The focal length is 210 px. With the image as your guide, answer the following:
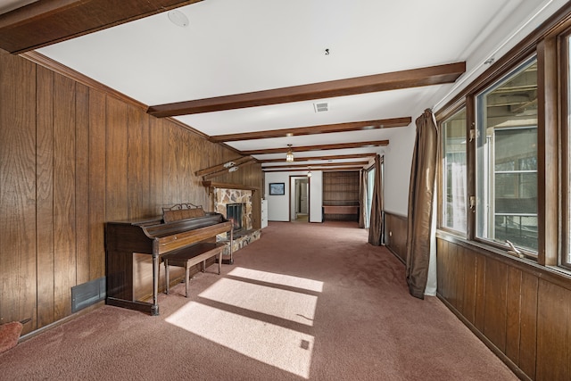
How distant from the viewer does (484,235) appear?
1895mm

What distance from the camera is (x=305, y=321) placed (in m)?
2.01

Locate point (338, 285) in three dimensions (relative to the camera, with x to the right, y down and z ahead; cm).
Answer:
(71, 126, 283)

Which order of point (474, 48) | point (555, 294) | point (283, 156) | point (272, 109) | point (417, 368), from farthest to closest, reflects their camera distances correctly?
point (283, 156) > point (272, 109) > point (474, 48) > point (417, 368) > point (555, 294)

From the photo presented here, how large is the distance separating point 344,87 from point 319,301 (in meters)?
2.31

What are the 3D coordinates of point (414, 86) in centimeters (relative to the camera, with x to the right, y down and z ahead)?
(130, -105, 215)

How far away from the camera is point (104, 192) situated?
233 cm

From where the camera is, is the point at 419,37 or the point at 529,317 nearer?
the point at 529,317

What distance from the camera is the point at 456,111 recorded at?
90.7 inches

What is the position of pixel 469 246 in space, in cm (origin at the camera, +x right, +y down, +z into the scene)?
(163, 50, 189)

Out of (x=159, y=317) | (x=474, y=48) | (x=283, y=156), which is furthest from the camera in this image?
(x=283, y=156)

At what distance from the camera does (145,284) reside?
2492 millimetres

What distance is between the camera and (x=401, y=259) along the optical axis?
3826 millimetres

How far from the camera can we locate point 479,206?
1935mm

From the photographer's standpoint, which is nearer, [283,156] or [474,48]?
[474,48]

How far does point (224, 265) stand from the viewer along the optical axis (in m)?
3.67

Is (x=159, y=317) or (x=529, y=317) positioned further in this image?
(x=159, y=317)

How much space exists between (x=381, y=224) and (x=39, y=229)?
5569 millimetres

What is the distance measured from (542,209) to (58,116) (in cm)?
374

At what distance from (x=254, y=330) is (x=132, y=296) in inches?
54.9

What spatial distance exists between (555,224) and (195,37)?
2607mm

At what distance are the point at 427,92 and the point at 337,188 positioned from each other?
7.32 meters

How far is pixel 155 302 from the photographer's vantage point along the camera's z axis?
2.12m
